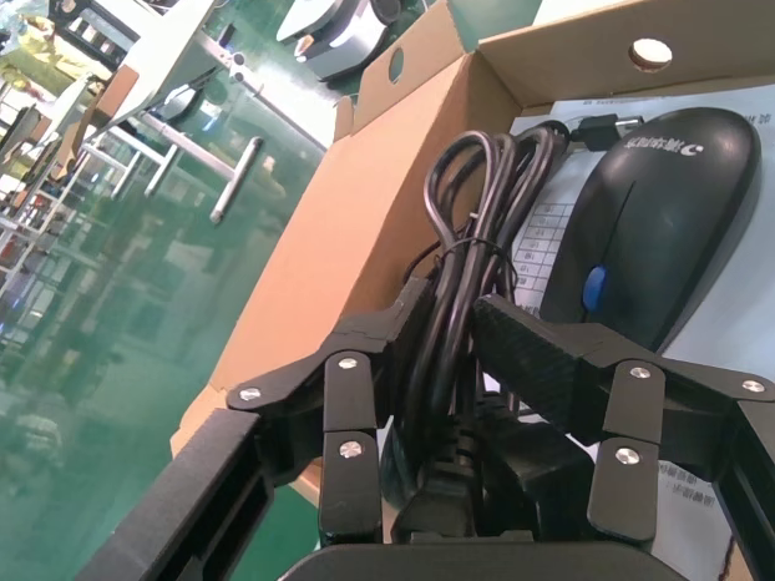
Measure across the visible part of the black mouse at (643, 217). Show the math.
True span ≈ 5.9 cm
Edge pixels: (583, 188), (715, 253)
Apparent span = √((715 − 583)² + (253 − 188)²) = 147 px
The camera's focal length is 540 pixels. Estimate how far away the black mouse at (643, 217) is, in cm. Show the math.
Distance from the camera = focal length × true span ÷ apparent span = 540 × 5.9 ÷ 147 = 21.7 cm
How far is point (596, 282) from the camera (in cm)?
21.3
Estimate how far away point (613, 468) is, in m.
0.091
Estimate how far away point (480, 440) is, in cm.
12.6
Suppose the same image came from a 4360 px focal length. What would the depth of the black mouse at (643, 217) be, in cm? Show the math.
Distance from the camera = focal length × true span ÷ apparent span = 4360 × 5.9 ÷ 147 = 175.0 cm
